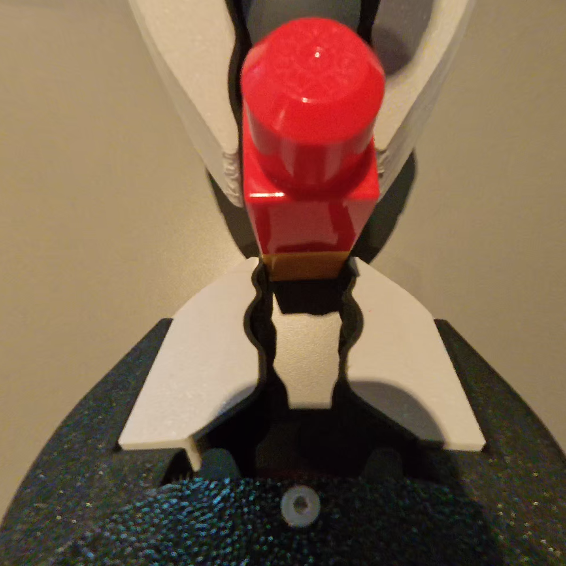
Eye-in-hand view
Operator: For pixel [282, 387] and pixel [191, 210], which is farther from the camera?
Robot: pixel [191, 210]
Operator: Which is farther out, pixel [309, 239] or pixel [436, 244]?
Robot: pixel [436, 244]
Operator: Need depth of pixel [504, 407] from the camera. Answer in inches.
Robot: 3 in
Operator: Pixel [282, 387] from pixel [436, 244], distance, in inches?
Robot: 4 in
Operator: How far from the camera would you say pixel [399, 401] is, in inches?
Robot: 3 in
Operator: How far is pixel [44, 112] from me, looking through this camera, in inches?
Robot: 7 in
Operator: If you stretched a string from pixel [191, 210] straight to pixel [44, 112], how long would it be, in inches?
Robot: 4 in
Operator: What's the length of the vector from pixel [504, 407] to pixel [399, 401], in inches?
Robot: 1 in
